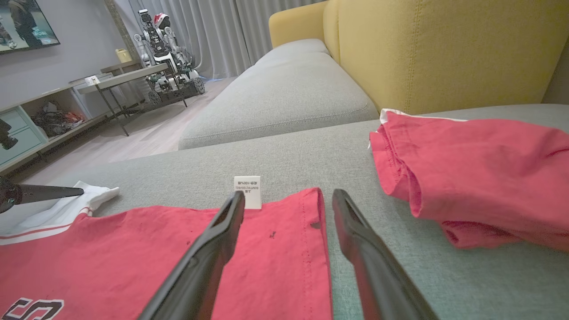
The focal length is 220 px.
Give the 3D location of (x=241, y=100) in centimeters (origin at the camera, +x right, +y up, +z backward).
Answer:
(-13.2, 18.4, -68.3)

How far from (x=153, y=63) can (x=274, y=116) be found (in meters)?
2.790

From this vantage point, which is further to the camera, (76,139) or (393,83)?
(76,139)

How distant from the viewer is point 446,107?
0.453 m

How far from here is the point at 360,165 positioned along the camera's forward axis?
0.249 m

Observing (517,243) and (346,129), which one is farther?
(346,129)

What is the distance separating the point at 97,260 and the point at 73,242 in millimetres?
58

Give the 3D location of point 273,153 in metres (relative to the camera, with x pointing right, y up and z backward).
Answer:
(-0.016, 0.010, -0.320)

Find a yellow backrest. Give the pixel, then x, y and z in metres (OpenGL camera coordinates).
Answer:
(444, 44), at (0.292, 0.213, -0.395)

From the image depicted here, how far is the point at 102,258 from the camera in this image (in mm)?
208

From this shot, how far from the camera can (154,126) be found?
2.046m

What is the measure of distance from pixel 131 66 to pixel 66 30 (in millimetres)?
677

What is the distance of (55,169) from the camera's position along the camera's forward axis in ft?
5.627

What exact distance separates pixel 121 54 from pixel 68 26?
0.546 metres

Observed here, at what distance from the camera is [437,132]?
210mm

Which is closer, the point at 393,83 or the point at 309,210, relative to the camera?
the point at 309,210

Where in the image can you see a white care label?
(247,192)

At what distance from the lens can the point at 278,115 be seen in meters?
0.572

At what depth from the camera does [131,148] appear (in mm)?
1682
